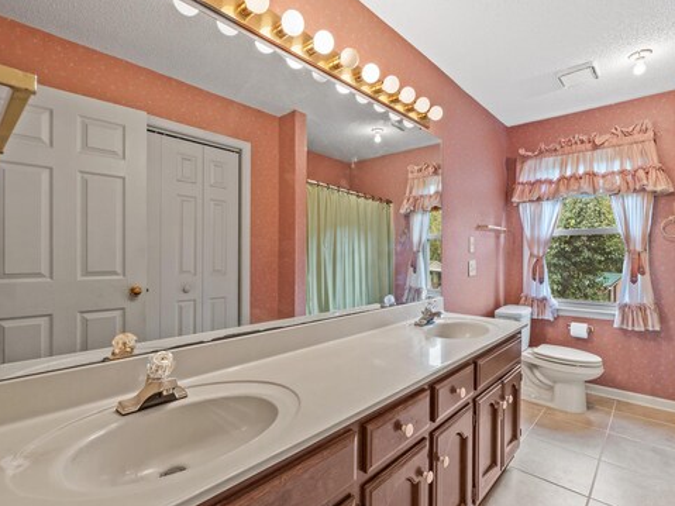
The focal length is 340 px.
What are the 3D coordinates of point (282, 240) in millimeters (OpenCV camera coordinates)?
(-201, -48, 1350)

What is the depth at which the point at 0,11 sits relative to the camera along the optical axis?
2.80 ft

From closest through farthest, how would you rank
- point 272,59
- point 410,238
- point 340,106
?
point 272,59 → point 340,106 → point 410,238

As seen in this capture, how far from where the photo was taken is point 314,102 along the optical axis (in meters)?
1.47

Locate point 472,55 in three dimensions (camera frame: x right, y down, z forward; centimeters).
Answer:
(87, -125, 211)

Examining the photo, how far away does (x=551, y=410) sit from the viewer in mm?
2439

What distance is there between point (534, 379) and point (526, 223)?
4.45 ft

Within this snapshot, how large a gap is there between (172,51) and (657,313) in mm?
3378

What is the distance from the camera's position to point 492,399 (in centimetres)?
149

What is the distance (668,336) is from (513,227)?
144 centimetres

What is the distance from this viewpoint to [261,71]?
1.29 metres

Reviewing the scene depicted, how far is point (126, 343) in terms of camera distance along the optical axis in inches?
38.9

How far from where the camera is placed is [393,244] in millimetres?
1913

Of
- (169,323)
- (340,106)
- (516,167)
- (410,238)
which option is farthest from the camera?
(516,167)

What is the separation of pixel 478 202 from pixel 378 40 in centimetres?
145

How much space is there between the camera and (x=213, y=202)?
1162mm

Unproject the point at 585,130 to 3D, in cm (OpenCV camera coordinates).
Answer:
(213, -105, 275)

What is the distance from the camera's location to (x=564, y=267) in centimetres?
295

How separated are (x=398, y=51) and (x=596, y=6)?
1.03 m

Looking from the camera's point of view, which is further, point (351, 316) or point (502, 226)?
point (502, 226)

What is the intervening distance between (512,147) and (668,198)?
1292mm

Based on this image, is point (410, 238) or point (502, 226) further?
point (502, 226)
